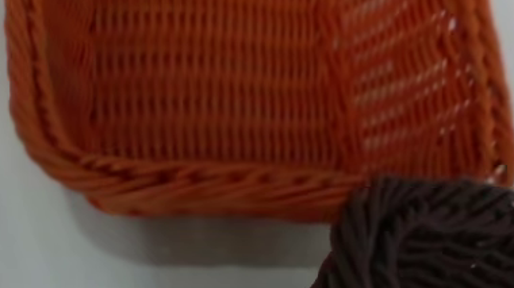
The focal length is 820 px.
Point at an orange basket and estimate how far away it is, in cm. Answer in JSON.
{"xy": [250, 30], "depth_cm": 41.4}
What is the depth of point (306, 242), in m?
0.390
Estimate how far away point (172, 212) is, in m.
0.347
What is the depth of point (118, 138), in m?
0.380
